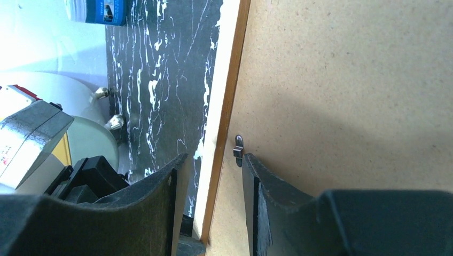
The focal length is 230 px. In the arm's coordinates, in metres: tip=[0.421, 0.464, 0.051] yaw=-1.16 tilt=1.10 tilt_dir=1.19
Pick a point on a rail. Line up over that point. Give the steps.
Rail: pixel (227, 80)
Spot straight below the gripper: (243, 151)
Gap right in the image ≈ -0.010 m
Gap up in the image ≈ 0.049 m
Image right, in the arm's axes = (cos(yaw), sin(yaw)) = (cos(-1.16), sin(-1.16)) = (0.399, -0.917)
Image up, in the arm's axes = (-sin(yaw), cos(yaw)) = (0.917, 0.399)
Move = gap right · image right + gap up · image up = -0.010 · (0.399, -0.917) + 0.049 · (0.917, 0.399) = (0.041, 0.029) m
New position = tip + move = (0.421, 0.464) + (0.041, 0.029) = (0.462, 0.493) m
Length of the move = √(0.041² + 0.029²) = 0.050 m
Lined up before the move (within 0.02 m)? 0.050 ≥ 0.02, so no
